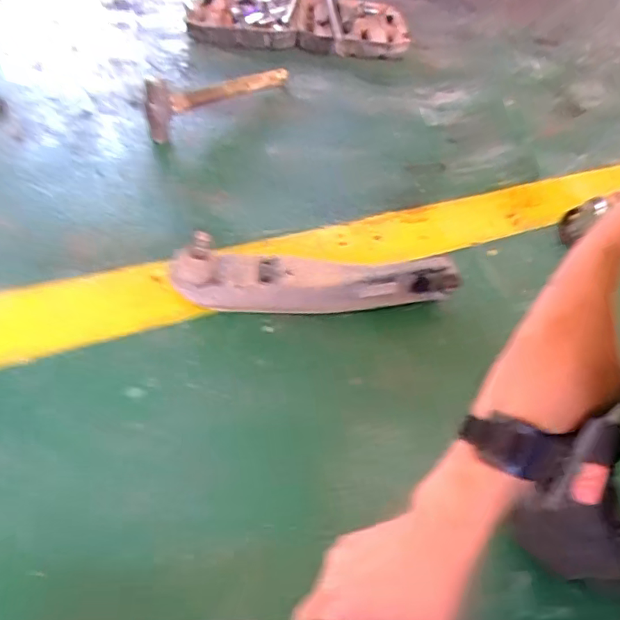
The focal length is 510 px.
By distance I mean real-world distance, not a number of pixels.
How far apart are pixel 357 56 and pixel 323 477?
1.114 meters

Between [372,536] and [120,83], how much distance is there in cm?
100.6

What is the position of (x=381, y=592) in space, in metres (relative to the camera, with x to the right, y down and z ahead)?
(0.047, 0.184, 0.334)

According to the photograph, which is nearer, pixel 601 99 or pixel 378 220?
pixel 378 220

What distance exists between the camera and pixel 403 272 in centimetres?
63.5

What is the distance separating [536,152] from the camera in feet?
3.325

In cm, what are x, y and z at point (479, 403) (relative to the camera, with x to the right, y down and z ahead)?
(12.5, 6.9, 37.7)

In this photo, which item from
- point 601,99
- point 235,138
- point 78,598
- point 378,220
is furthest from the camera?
point 601,99

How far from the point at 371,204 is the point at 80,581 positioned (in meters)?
0.648

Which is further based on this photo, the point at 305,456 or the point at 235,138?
the point at 235,138

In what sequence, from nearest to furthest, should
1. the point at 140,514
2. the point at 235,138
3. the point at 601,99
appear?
the point at 140,514 < the point at 235,138 < the point at 601,99

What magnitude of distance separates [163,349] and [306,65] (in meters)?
0.914

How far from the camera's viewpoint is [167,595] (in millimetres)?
411

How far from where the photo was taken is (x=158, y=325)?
0.611 meters

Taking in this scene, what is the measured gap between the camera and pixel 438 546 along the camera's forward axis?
33.0 cm

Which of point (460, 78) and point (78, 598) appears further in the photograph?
point (460, 78)

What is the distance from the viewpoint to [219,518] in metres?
0.460

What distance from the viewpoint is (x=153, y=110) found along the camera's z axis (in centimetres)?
87.6

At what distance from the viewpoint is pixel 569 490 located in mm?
321

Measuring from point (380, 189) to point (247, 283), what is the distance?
358mm

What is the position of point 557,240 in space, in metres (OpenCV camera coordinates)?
(0.390, -0.110, 0.808)

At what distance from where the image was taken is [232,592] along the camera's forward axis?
41.8 cm

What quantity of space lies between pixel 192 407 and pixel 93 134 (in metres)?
0.606
